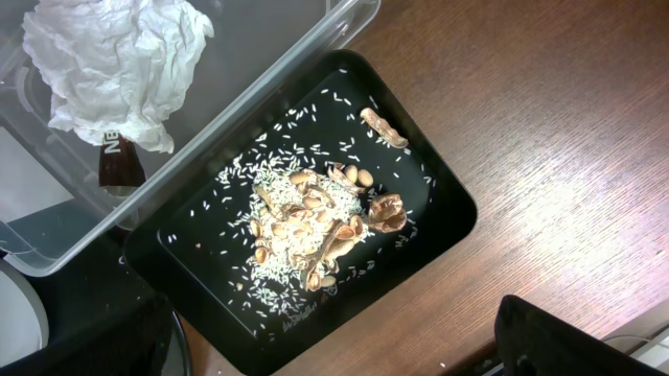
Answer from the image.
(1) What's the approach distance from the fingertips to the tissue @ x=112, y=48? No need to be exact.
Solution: Still 7 inches.
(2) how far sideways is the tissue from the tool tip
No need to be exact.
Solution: Something like 6 inches left.
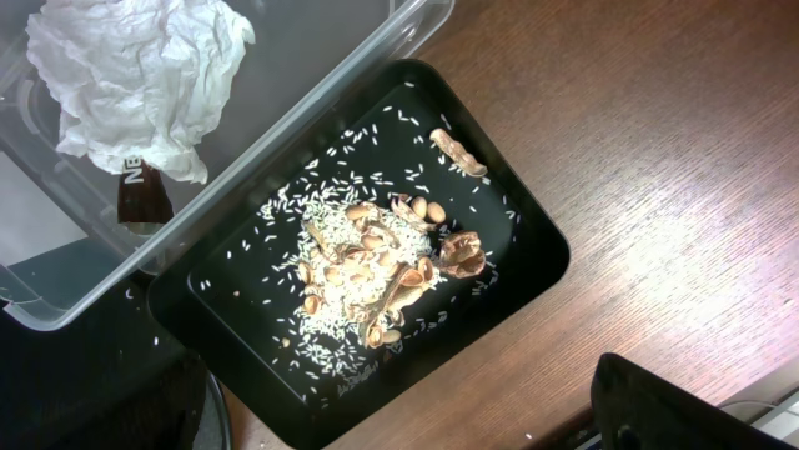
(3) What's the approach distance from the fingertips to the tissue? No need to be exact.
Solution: Still 7 inches.
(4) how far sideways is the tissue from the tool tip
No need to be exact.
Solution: Something like 6 inches left.
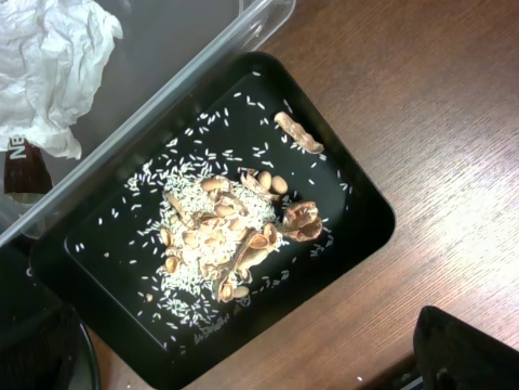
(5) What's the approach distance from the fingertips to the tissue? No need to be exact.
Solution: Still 7 inches.
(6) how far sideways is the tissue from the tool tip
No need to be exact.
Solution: Something like 6 inches left.
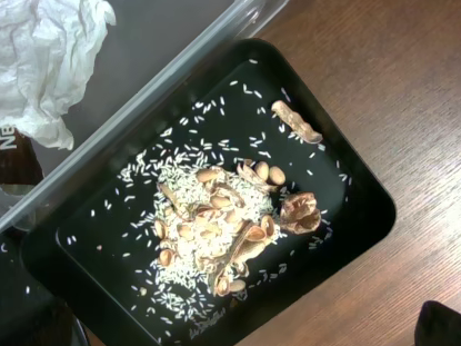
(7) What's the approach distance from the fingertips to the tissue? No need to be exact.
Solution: Still 7 inches.
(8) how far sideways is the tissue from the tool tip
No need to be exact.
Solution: Something like 6 inches left.
